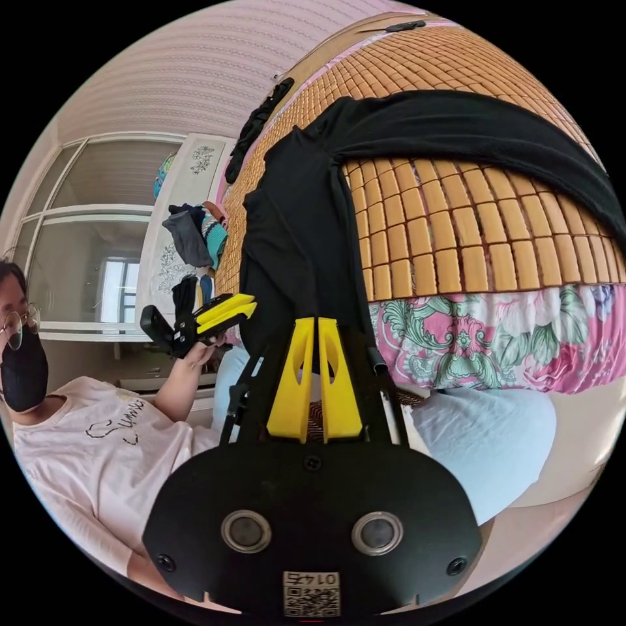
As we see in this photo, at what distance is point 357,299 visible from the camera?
0.719ft

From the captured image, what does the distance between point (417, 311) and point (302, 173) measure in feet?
1.128

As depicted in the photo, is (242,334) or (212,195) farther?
(212,195)

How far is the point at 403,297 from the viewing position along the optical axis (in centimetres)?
18.0

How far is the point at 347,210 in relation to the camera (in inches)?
8.82

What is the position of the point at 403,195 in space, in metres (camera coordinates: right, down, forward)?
(0.104, -0.145, 0.168)

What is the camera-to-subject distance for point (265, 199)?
0.412 metres

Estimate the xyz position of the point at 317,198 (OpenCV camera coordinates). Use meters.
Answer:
(0.005, -0.210, 0.276)

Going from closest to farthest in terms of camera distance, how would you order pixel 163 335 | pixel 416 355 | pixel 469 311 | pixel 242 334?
pixel 469 311, pixel 416 355, pixel 163 335, pixel 242 334

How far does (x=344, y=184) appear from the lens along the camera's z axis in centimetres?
22.6

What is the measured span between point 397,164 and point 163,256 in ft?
4.665

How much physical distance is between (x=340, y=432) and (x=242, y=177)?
3.443 feet

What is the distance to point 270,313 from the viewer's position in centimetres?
39.4

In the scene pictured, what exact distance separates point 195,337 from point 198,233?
0.703 meters

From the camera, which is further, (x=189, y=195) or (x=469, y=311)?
(x=189, y=195)

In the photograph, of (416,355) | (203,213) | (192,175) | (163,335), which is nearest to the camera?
(416,355)

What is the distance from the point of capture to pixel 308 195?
0.961 feet

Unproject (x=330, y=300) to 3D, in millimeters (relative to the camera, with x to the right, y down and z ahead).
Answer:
(22, -26, 257)

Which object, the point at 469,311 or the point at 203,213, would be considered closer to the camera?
the point at 469,311

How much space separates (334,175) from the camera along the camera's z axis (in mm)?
231

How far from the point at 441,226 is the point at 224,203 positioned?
1.308 metres

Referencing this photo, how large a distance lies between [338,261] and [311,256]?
64 mm

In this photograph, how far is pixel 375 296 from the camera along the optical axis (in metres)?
0.207
